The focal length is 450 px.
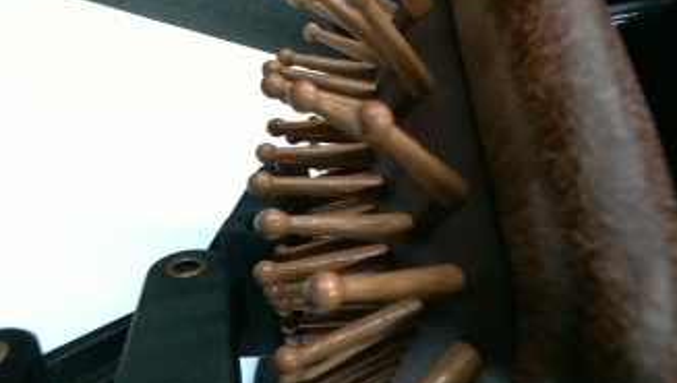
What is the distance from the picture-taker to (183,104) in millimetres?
283

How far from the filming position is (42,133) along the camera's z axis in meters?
0.233

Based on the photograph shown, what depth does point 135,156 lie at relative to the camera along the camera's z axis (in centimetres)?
25.0

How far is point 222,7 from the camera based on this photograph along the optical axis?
4.398ft

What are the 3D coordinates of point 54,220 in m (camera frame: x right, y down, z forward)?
(-0.130, 0.013, 0.215)

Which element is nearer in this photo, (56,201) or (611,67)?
(611,67)

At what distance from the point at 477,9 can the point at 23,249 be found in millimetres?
216

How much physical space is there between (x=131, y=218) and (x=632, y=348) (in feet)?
0.760

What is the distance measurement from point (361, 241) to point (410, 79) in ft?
0.101

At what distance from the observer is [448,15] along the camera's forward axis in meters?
0.071

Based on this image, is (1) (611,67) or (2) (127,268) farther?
(2) (127,268)

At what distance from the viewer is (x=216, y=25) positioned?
1292mm

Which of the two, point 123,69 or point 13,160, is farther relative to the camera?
point 123,69

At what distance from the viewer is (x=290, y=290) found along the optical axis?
3.22 inches

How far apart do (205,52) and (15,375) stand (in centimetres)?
31.2

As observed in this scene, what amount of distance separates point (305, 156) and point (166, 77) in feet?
0.824

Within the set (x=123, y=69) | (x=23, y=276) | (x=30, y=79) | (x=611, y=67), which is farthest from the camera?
(x=123, y=69)

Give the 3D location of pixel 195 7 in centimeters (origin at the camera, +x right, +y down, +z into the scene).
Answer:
(-39.7, -51.6, 128.9)

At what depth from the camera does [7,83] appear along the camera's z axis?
23.7cm

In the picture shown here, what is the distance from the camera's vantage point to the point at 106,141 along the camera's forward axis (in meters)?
0.246

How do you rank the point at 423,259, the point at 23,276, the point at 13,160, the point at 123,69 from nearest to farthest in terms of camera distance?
1. the point at 423,259
2. the point at 23,276
3. the point at 13,160
4. the point at 123,69

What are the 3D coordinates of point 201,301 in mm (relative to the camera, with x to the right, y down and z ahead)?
(-22, 18, 74)

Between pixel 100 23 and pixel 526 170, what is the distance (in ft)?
1.079
